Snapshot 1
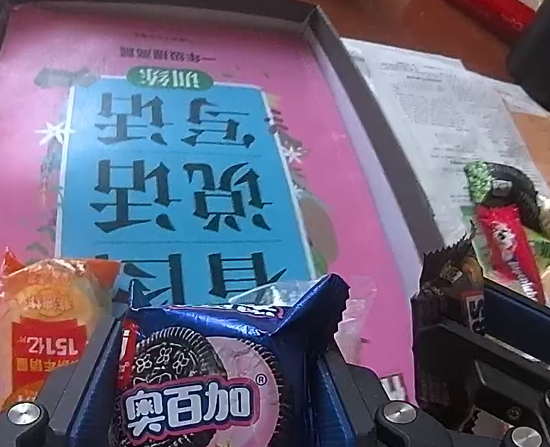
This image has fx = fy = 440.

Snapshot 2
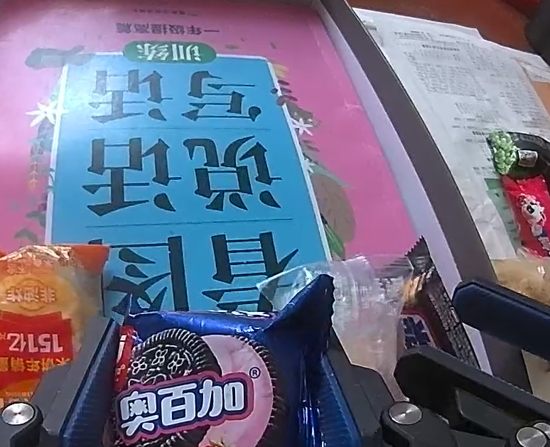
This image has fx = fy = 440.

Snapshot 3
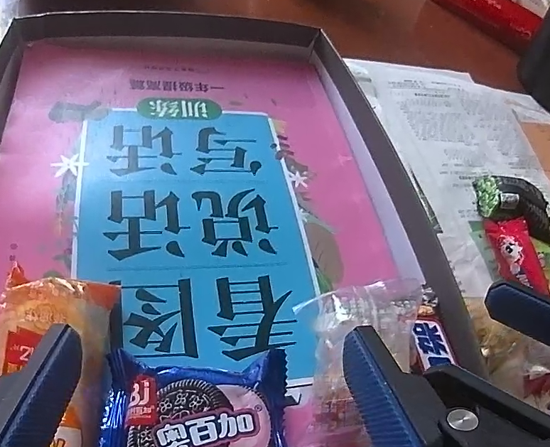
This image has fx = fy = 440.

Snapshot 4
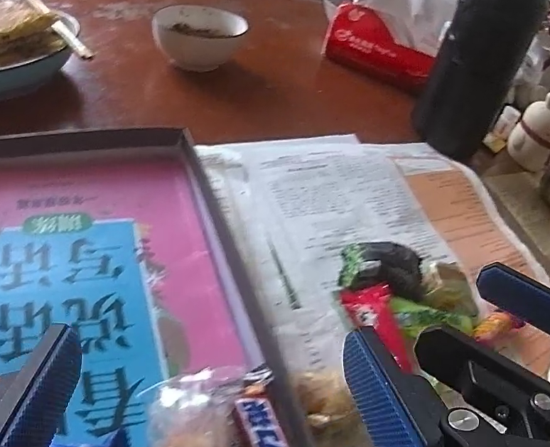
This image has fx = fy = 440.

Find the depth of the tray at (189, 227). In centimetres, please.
31.5
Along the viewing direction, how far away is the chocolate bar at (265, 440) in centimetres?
20.4
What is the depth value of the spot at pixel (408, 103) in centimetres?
58.7
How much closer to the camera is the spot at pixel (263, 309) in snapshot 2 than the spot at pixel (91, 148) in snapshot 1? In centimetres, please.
3.4
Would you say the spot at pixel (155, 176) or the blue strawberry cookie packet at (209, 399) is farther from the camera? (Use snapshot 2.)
spot at pixel (155, 176)
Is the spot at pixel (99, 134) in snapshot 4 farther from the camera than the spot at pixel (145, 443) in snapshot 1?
yes
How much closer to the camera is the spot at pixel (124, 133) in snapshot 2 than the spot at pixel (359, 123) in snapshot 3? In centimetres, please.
8.2
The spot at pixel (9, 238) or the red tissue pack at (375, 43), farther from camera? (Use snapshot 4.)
red tissue pack at (375, 43)
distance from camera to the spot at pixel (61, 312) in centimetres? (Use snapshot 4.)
24.1
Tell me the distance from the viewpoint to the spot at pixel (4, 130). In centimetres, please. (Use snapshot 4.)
35.8
